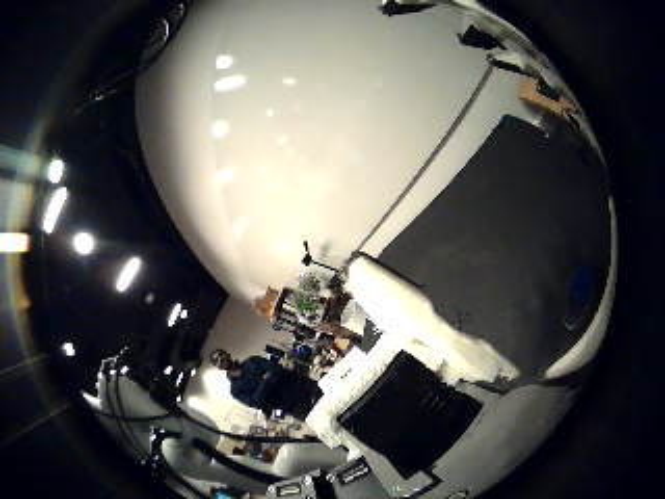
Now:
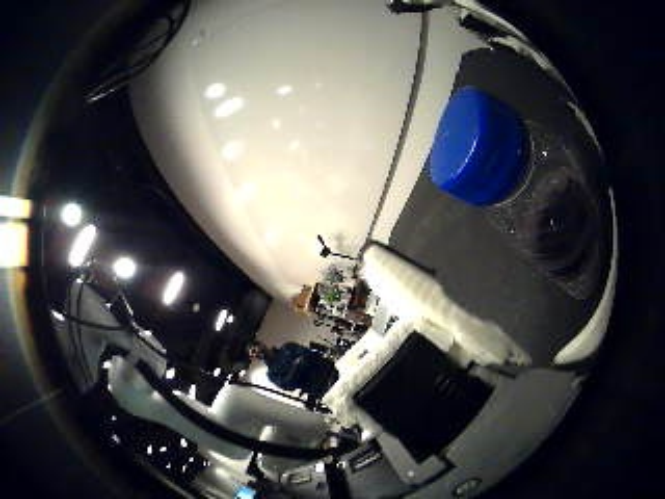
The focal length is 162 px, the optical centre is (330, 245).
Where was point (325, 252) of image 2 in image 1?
[307, 260]
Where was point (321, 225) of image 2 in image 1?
[308, 231]
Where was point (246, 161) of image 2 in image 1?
[243, 144]
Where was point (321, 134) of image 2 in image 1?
[344, 138]
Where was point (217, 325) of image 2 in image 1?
[169, 319]
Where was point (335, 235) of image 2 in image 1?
[321, 245]
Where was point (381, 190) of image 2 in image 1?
[385, 210]
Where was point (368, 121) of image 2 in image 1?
[399, 142]
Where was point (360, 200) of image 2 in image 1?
[361, 215]
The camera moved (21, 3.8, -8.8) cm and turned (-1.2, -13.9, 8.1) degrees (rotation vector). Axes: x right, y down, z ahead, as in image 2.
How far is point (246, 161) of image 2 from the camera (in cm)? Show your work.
In image 1: (243, 144)
Lens distortion: too large to triangulate
Estimated depth ≈ 106.0 cm
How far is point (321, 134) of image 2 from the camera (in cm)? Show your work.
In image 1: (344, 138)
Lens distortion: too large to triangulate
Estimated depth ≈ 75.4 cm
